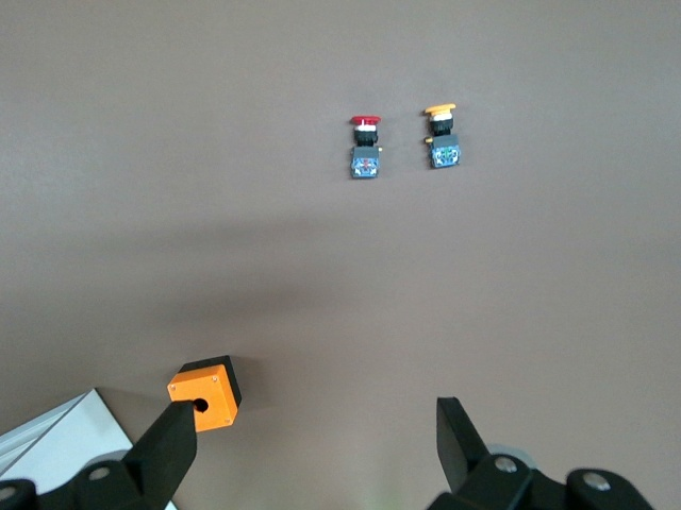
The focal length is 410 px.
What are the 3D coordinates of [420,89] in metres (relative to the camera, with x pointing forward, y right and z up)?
(0.537, 0.102, 0.219)

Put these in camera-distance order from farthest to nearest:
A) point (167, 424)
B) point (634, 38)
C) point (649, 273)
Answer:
1. point (649, 273)
2. point (634, 38)
3. point (167, 424)

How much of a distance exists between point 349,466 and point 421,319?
272mm

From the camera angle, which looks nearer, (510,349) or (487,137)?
(487,137)

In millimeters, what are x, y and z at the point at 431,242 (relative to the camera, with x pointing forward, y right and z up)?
(580, 125, 20)

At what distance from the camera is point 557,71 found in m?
0.534

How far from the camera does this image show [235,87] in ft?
1.749

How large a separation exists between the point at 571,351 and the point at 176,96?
67.1 cm

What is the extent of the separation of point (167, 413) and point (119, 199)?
50.5 cm

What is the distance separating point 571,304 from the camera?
1.978 feet

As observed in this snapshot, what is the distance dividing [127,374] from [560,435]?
68.0 centimetres

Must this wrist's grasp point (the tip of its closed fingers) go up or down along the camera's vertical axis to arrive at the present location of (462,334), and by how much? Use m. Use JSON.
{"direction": "down", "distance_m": 0.055}

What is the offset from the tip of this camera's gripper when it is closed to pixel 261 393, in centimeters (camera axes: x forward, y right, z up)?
(46.1, -11.3, -14.9)

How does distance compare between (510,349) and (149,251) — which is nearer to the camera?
(149,251)

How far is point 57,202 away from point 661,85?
82.7 cm

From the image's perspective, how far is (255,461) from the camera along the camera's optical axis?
2.133ft

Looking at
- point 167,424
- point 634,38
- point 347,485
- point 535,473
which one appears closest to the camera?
point 535,473

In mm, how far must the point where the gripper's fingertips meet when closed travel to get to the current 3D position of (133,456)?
69

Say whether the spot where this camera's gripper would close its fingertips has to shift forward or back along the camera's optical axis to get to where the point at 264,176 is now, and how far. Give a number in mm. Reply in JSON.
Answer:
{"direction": "forward", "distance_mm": 394}

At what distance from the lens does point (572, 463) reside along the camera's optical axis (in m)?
0.661

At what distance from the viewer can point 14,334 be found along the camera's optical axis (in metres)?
0.597

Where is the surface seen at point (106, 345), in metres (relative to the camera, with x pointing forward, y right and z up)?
(0.604, -0.349, -0.132)

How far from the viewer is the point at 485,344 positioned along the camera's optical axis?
2.015 ft

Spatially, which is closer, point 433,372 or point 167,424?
point 167,424

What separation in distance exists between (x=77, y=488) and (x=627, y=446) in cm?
80.3

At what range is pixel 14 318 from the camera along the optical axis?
1.943ft

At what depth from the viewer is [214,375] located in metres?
0.554
